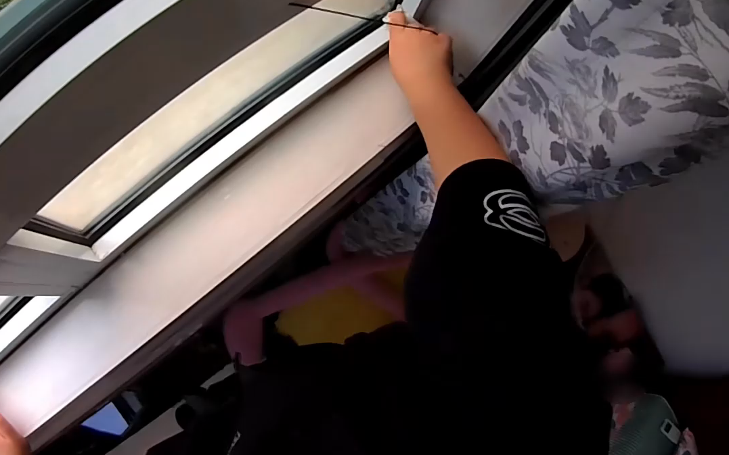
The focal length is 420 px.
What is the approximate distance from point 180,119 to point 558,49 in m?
0.473

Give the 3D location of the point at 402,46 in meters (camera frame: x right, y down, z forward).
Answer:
(0.056, -0.228, 0.495)

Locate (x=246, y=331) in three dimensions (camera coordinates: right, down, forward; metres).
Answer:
(-0.365, 0.336, 1.255)

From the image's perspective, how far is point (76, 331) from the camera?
43.2cm

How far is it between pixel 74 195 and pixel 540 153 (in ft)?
1.844

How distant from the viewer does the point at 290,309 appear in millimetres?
1357

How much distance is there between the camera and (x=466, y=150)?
0.410 metres

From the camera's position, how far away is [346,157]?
544mm

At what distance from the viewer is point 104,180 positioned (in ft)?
1.552

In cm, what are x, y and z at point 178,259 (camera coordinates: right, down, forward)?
(-22.8, 4.1, 47.7)

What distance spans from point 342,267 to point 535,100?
1102 mm

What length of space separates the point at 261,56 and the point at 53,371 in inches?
21.30

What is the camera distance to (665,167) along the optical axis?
25.4 centimetres

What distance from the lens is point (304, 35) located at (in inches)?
22.62

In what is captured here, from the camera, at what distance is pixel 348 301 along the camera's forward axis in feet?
4.525

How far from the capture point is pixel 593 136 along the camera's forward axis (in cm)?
27.2

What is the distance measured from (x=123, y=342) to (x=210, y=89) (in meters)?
0.366
